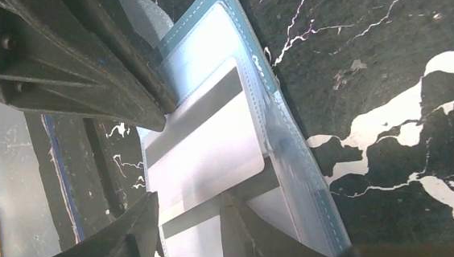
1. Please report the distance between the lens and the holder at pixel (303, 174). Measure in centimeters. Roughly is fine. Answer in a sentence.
Along the camera's viewing axis, the holder at pixel (303, 174) is 14 centimeters out.
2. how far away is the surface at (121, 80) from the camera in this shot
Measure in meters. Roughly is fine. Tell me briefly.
The surface at (121, 80) is at a depth of 0.16 meters.
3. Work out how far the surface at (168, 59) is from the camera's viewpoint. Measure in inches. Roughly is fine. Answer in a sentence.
The camera sees the surface at (168, 59) at a depth of 7 inches.
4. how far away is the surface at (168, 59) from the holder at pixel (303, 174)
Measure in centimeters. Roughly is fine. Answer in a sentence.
The surface at (168, 59) lies at a distance from the holder at pixel (303, 174) of about 9 centimeters.
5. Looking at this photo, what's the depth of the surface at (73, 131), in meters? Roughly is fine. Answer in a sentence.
From the lens, the surface at (73, 131) is about 0.29 meters away.
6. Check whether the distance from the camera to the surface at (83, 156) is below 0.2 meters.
no
